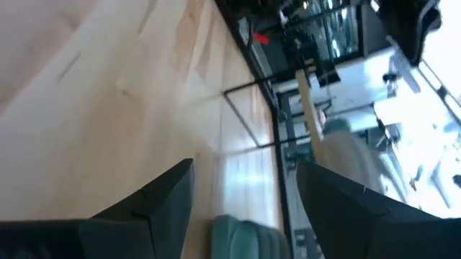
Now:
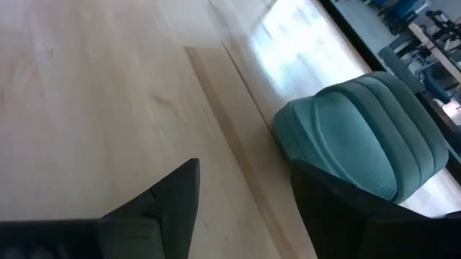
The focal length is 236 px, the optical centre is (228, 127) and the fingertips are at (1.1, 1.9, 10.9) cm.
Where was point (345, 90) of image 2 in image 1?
[258, 229]
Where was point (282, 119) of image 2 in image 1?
[219, 222]
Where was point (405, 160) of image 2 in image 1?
out of view
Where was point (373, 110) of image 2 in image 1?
[265, 250]
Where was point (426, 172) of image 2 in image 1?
out of view
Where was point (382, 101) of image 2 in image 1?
[271, 248]
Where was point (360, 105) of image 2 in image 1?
[260, 243]
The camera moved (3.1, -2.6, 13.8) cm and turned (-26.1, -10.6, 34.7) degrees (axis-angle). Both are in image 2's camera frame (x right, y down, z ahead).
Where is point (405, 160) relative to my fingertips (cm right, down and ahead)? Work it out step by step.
Same point in image 1: out of view, so can't triangulate
Estimated depth ≈ 14.0 cm
Right of the camera = (x - centre x) · depth / focal length = (405 - 228) · 14.0 / 236 = 10.5 cm
Down from the camera = (y - centre y) · depth / focal length = (160 - 127) · 14.0 / 236 = 2.0 cm
From the fingertips = (right, down, depth) - fingertips = (10.5, 2.0, 14.0) - (1.1, 1.9, 10.9) = (9.4, 0.1, 3.1) cm
Between the fingers? no
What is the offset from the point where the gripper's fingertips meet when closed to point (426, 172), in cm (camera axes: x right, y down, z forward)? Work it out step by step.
Same point in image 1: out of view, so can't triangulate
Estimated depth ≈ 14.7 cm
Right of the camera ≈ 12.5 cm
Down from the camera ≈ 2.8 cm
From the fingertips = (right, down, depth) - fingertips = (12.5, 2.8, 14.7) - (1.1, 1.9, 10.9) = (11.4, 0.9, 3.8) cm
Between the fingers? no
